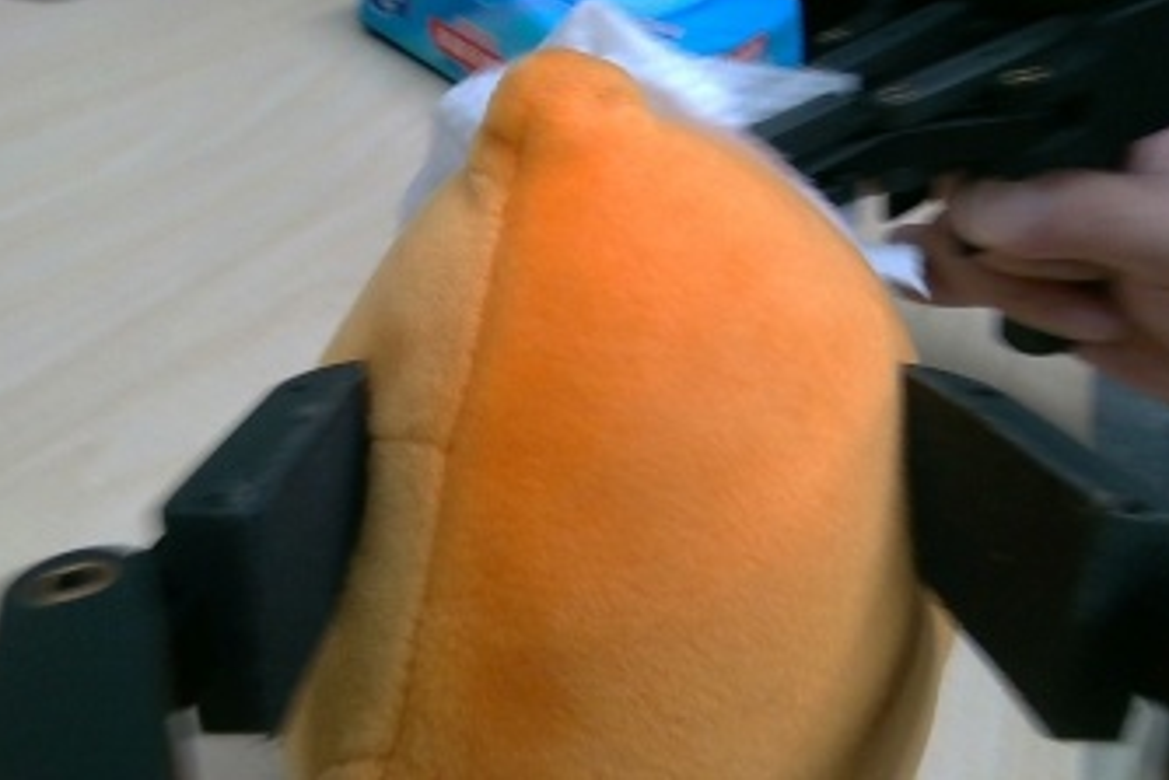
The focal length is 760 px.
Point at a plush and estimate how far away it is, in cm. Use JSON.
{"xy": [635, 610], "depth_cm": 7.8}
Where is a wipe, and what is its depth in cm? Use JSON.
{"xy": [726, 92], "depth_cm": 14.5}
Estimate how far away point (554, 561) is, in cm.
7.9
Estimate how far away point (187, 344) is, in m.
0.230
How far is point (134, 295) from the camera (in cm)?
24.0
